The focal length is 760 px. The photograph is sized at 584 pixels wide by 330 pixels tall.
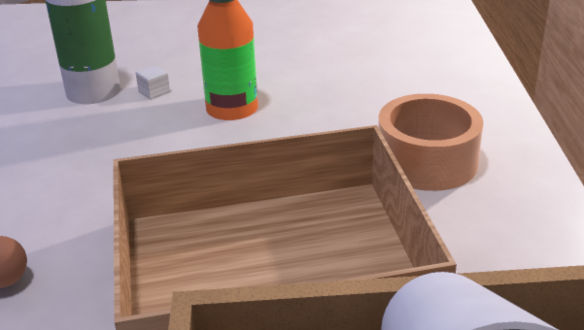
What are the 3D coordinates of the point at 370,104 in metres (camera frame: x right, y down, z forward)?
(0.086, -0.066, 0.825)

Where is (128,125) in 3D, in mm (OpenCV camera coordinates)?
(-170, -41, 802)

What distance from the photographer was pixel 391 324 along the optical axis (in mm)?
373

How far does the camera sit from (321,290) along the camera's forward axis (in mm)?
417

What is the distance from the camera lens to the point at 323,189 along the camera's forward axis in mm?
689

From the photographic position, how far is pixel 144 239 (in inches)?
25.31

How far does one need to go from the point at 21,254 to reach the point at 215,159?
0.553 ft

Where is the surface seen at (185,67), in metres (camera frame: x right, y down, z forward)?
(-0.127, -0.116, 0.911)

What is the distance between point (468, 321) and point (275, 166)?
1.236ft

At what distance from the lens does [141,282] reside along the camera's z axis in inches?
23.58

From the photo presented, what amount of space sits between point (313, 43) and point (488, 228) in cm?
40.2

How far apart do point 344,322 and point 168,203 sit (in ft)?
0.92

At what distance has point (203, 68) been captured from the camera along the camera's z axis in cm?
78.7

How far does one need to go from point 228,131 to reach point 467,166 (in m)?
0.25

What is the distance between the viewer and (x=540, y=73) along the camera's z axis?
6.693 feet

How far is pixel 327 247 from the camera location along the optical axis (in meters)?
0.63

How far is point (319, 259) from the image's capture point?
0.61 metres
